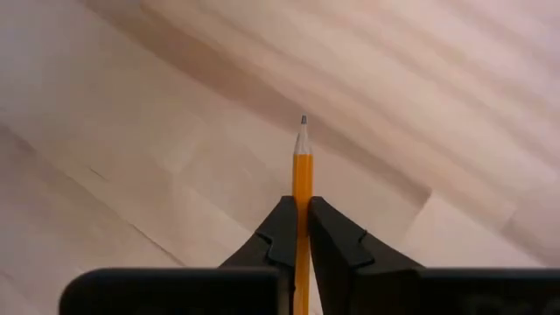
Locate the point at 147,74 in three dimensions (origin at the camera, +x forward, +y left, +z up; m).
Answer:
(0.212, 0.097, 0.063)

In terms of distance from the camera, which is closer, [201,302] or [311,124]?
[201,302]

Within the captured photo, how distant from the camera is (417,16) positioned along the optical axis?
198 mm

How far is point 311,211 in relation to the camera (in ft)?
0.317

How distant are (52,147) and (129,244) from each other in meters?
0.098

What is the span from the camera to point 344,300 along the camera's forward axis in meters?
0.068

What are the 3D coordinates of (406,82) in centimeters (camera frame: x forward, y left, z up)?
(19.6, -9.0, 5.3)

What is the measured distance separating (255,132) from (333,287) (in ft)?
0.462

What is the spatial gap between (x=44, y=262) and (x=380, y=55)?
11.44 inches

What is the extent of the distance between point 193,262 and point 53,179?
0.414ft

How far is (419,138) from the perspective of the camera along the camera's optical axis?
0.632 feet

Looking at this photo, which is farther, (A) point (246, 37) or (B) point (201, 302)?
(A) point (246, 37)

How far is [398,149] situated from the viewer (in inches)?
7.62

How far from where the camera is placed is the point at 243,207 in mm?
199

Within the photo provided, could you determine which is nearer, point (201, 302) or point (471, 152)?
point (201, 302)

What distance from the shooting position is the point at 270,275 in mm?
35

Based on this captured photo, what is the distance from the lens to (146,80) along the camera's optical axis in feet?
0.696

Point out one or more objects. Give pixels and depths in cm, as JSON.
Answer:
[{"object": "orange pencil", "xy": [302, 189], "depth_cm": 10.6}]
